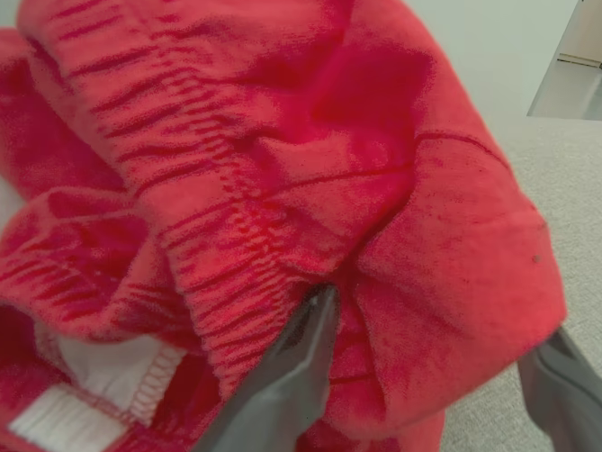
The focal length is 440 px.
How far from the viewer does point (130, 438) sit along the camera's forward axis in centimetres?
11.9

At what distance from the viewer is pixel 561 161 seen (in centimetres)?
39.3

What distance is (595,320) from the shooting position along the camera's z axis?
210 millimetres

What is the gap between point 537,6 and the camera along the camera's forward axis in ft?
2.524

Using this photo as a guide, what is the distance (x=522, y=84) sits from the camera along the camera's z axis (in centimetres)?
87.1

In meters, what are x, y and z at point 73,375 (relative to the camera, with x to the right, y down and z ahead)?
(-0.057, 0.039, 0.126)

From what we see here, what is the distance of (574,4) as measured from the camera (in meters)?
0.794

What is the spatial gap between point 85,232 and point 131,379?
3.9cm

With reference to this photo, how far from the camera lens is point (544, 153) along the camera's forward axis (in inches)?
15.77

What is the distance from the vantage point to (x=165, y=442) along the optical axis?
0.114m

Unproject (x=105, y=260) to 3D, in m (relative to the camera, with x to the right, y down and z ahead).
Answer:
(-0.044, 0.008, 0.113)

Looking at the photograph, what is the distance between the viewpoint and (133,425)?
122 millimetres

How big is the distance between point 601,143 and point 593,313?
351mm

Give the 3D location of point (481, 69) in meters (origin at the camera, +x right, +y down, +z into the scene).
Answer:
(0.341, -0.300, 0.808)
